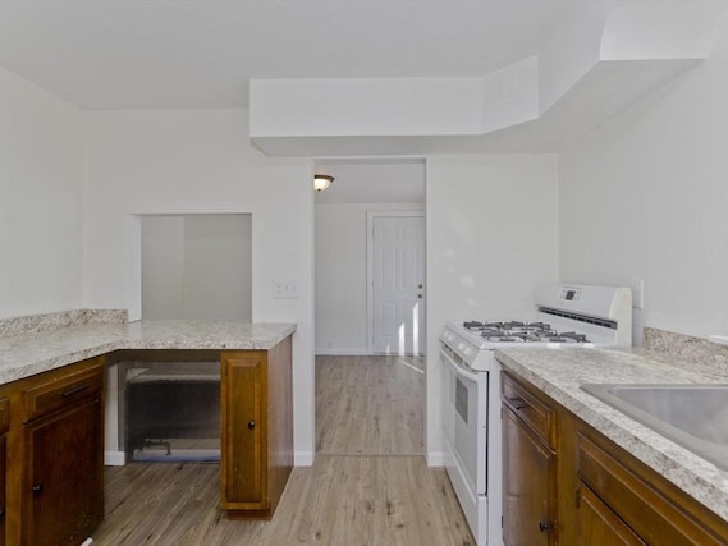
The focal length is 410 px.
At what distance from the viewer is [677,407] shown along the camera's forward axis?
3.96ft

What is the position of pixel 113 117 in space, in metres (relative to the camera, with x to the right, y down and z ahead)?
(-1.66, -1.04, 2.70)

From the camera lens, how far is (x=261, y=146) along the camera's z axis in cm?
244

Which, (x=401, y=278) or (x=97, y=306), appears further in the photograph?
(x=401, y=278)

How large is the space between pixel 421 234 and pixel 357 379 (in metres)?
2.33

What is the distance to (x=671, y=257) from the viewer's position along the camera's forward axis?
5.54ft

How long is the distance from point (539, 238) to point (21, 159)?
3.06 meters

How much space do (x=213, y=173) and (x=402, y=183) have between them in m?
2.58

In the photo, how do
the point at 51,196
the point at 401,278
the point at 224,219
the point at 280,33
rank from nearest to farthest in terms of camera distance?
the point at 280,33 → the point at 51,196 → the point at 224,219 → the point at 401,278

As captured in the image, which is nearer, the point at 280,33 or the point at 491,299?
the point at 280,33

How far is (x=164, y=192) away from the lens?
270 cm

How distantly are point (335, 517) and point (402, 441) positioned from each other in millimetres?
1008

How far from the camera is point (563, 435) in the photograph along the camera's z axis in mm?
1297

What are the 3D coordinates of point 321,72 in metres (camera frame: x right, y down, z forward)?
(-0.23, -1.08, 2.20)

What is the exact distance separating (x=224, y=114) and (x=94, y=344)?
1.64 m

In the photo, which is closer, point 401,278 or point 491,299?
point 491,299

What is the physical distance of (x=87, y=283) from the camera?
270cm

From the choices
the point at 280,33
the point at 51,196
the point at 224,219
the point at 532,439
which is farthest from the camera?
the point at 224,219

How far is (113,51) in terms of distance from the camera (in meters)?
1.98

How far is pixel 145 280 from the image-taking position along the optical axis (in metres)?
4.49

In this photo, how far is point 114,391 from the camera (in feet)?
8.95

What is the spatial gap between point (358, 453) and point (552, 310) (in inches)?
62.5

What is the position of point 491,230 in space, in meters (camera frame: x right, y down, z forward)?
(0.83, -0.28, 2.69)
